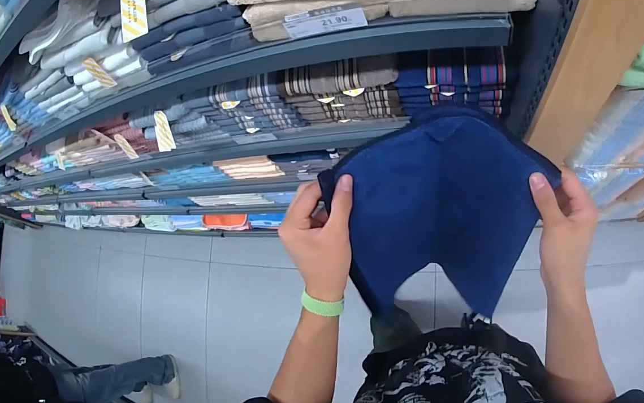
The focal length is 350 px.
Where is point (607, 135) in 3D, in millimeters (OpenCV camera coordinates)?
(481, -116, 439)

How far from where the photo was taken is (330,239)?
35.1cm

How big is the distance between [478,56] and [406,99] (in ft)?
0.452

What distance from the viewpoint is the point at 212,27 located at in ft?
1.339

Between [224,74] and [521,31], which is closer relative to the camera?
[521,31]

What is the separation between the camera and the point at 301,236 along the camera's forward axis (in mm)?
351

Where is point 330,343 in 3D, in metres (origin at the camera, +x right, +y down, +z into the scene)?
(0.006, 0.161, 0.375)

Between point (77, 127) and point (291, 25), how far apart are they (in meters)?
0.635

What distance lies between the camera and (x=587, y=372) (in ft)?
0.864

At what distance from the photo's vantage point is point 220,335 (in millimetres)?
1712

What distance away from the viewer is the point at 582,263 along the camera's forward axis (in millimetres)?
269

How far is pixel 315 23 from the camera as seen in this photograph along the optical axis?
15.00 inches

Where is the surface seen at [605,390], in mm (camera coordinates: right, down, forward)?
(317, 230, 260)

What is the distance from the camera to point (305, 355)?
0.368m

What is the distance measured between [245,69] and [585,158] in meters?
0.643

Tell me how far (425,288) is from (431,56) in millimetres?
1091

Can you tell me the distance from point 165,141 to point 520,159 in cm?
64.2

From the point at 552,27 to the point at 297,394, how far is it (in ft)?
1.635

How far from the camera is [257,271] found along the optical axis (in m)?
1.677
